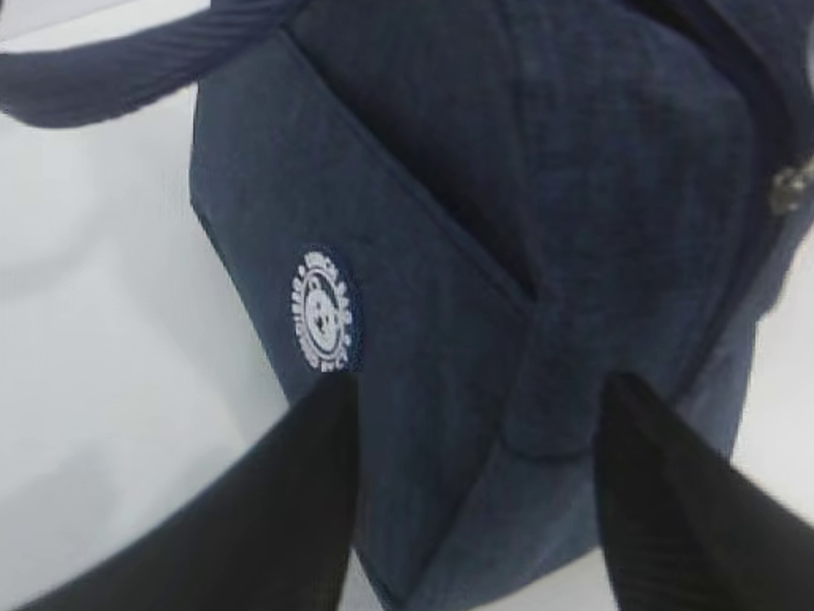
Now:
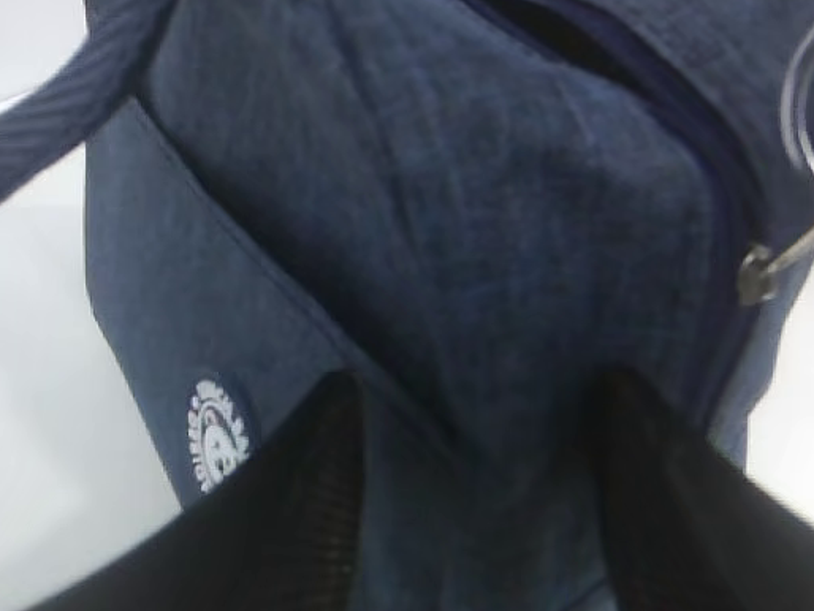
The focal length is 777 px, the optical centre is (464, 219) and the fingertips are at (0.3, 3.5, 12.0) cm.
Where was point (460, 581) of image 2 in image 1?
[520, 403]
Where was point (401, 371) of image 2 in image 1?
[489, 242]
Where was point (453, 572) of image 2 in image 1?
[516, 396]
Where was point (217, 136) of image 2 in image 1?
[345, 50]
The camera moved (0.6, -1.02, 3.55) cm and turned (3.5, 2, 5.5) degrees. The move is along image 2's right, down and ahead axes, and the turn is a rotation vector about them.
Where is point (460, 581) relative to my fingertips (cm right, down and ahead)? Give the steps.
Match in image 1: (520, 403)
Lens distortion: small
With the camera's turn undone = (520, 403) rotated by (-3.5, -2, -5.5) degrees = (513, 448)
Shift in y = 448 - 581 = -133 px
Pixels from centre = 448 - 219 = 229 px
Depth = (focal length * move down - pixels from centre * move ahead) / shift = (777 * (-1.02) - 229 * 3.55) / (-133) = (-792.54 - 812.95) / (-133) = -1605.49 / (-133) = 12.1 cm
Right of the camera = (x - centre x) * depth / focal length = (460 - 464) * 12.1 / 777 = -0.1 cm
Down from the camera = (y - centre y) * depth / focal length = (581 - 219) * 12.1 / 777 = 5.6 cm
Offset = (right, down, depth) - fingertips = (-0.1, 5.6, 12.1) - (0.3, 3.5, 12.0) = (-0.4, 2.1, 0.1) cm
Would the fingertips close on that exact spot? no
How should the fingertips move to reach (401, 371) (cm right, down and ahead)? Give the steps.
Match in image 1: (489, 242)
Lens distortion: small
With the camera's turn undone = (489, 242) rotated by (-3.5, -2, -5.5) degrees = (466, 288)
Shift in y = 288 - 371 = -83 px
Pixels from centre = 288 - 219 = 69 px
Depth = (focal length * move down - pixels from centre * move ahead) / shift = (777 * (-1.02) - 69 * 3.55) / (-83) = (-792.54 - 244.95) / (-83) = -1037.49 / (-83) = 12.5 cm
Right of the camera = (x - centre x) * depth / focal length = (401 - 464) * 12.5 / 777 = -1.0 cm
Down from the camera = (y - centre y) * depth / focal length = (371 - 219) * 12.5 / 777 = 2.4 cm
Offset = (right, down, depth) - fingertips = (-1.0, 2.4, 12.5) - (0.3, 3.5, 12.0) = (-1.3, -1.1, 0.5) cm
Would the fingertips close on that exact spot? maybe
